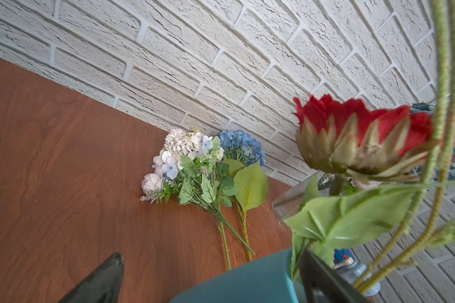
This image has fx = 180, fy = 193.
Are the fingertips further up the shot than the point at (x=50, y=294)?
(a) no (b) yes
b
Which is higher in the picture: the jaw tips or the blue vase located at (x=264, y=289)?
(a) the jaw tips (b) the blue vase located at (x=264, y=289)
a
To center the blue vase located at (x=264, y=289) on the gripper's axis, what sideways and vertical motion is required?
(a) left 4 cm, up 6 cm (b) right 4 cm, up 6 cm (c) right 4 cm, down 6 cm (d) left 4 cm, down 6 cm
c
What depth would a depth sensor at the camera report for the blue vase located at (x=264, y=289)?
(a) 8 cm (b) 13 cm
b
